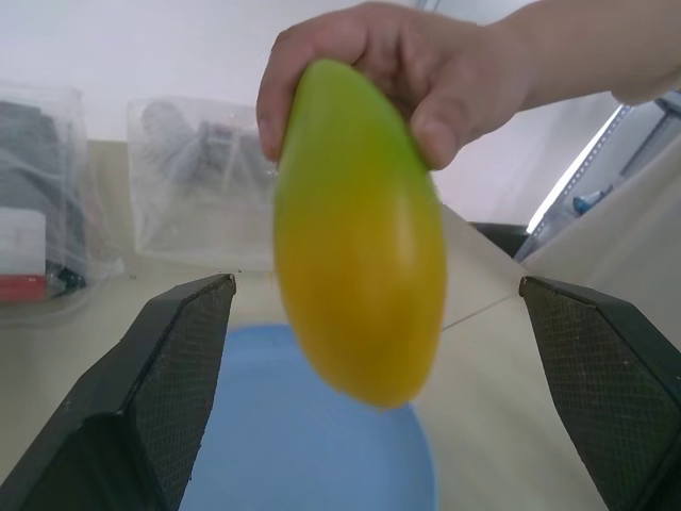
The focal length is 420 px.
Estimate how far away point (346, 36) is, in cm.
16.9
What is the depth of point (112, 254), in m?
0.337
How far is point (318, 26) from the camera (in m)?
0.166
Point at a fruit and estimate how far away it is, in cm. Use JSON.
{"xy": [360, 244], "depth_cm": 10.0}
